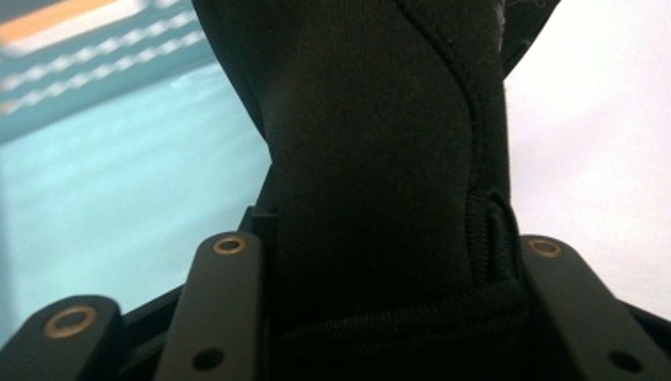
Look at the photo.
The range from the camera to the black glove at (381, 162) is 6.9 centimetres.
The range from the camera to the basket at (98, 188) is 23.1 centimetres.
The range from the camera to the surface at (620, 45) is 25.2 centimetres.
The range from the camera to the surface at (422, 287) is 6.8 centimetres.
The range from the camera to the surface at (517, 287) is 6.7 centimetres.
